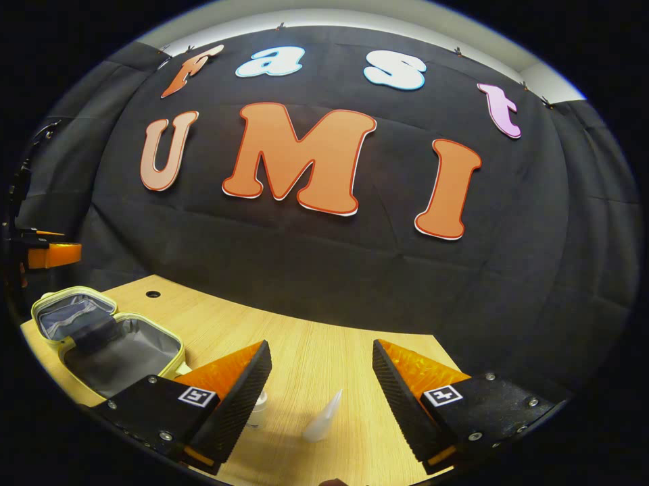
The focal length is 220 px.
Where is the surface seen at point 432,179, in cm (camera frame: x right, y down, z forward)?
(26.8, -18.2, 47.3)

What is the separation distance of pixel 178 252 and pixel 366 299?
60.7cm

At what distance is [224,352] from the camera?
39.5 cm

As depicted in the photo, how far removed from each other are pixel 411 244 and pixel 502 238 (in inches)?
12.53

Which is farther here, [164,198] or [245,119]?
[164,198]

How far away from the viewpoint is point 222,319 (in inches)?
20.66

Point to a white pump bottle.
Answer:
(257, 408)

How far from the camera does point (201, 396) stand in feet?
0.19

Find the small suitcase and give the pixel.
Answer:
(107,341)

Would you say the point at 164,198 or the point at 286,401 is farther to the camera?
the point at 164,198

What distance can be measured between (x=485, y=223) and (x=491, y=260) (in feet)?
0.45

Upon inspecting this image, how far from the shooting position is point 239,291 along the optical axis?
0.61 meters

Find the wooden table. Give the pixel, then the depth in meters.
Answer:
(303, 337), 0.534 meters

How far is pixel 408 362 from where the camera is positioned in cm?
10.3

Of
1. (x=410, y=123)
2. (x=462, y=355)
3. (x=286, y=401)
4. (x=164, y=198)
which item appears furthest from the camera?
(x=462, y=355)

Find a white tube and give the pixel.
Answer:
(322, 417)

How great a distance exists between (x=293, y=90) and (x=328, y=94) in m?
0.10

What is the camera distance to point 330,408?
0.19 m

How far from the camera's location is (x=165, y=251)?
58.5 centimetres

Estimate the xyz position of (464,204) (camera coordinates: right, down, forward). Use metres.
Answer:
(0.368, -0.117, 0.481)

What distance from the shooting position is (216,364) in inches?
3.78
